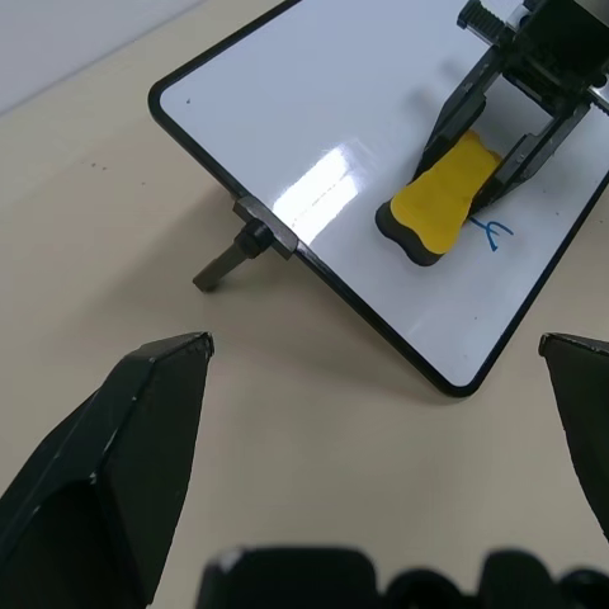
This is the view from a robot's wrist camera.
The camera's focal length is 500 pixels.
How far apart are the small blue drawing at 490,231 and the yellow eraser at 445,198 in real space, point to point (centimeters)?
4.2
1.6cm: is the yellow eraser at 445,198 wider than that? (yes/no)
yes
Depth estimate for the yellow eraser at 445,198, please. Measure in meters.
0.234
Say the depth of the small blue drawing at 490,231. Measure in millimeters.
261
